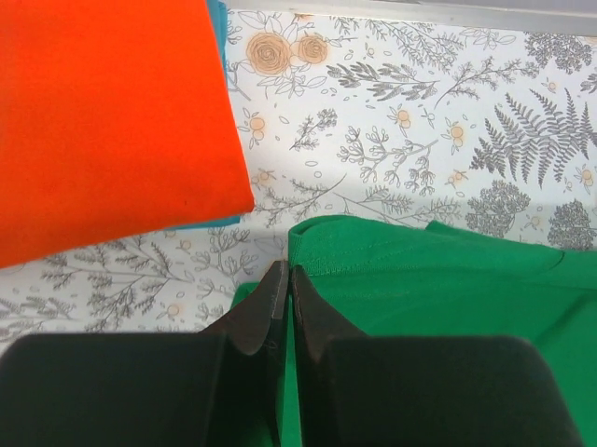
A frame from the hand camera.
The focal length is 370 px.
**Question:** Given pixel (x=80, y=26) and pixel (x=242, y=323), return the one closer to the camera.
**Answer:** pixel (x=242, y=323)

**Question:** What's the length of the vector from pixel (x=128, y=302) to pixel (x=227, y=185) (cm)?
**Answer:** 12.7

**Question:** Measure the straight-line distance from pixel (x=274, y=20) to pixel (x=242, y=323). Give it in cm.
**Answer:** 32.0

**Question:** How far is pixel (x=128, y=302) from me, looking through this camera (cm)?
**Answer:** 29.5

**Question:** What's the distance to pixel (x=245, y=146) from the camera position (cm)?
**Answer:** 31.7

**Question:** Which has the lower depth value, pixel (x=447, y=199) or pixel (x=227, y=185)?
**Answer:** pixel (x=227, y=185)

